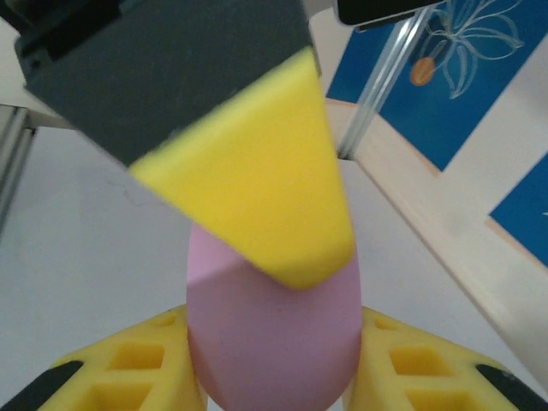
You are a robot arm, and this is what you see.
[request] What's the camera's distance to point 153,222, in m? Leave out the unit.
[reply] 0.502
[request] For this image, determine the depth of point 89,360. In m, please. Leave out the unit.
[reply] 0.064
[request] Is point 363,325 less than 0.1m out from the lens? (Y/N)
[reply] Y
